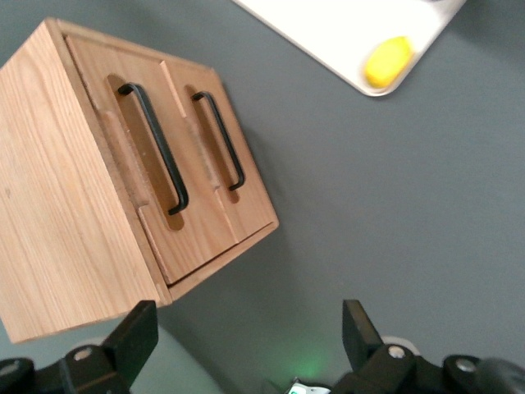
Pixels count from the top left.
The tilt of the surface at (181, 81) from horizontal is 88 deg.
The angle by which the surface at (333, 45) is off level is 1 deg.
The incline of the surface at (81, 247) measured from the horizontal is 1 deg.
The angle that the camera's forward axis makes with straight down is 28 deg.
